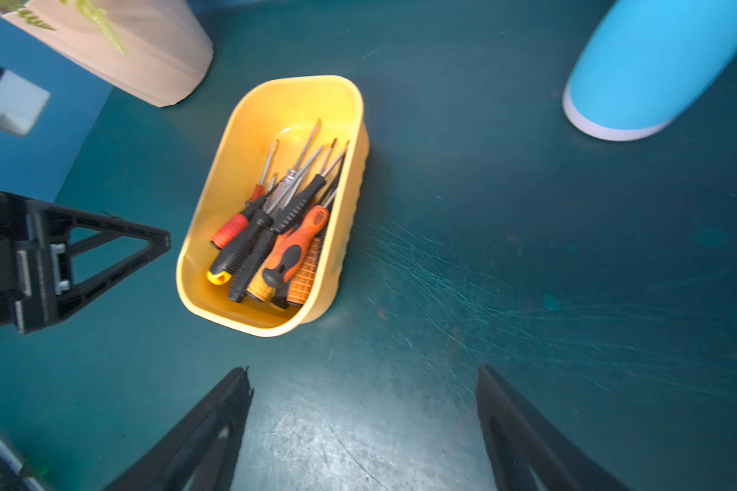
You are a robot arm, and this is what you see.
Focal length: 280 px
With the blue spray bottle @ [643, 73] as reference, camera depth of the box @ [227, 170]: farther.
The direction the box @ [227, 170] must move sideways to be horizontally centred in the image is right.
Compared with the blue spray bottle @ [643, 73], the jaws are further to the left in the image.
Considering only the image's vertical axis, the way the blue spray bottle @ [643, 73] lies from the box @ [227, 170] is up.
